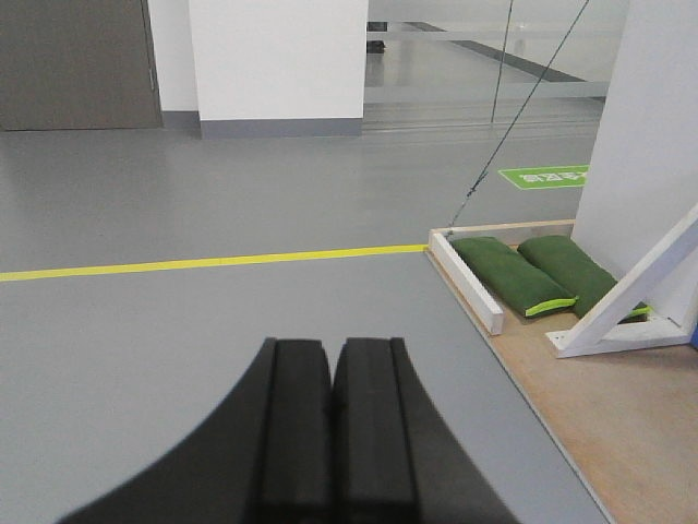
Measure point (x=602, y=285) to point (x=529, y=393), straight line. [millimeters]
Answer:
502 mm
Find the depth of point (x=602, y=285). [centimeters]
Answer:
162.3 cm
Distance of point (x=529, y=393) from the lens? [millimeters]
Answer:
1324 mm
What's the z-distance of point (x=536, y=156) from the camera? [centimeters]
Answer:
291.8 cm
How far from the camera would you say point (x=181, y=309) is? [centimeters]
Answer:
162.7 cm
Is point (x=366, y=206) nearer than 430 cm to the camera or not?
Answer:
yes
